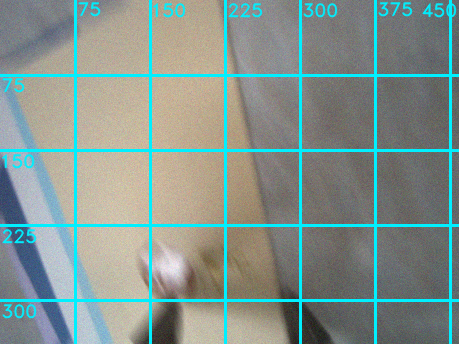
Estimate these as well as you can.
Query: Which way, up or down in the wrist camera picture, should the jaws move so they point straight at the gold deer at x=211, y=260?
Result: Up.
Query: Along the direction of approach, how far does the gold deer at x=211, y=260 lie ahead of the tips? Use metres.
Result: 0.015 meters.
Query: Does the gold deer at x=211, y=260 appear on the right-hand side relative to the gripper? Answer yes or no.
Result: No.
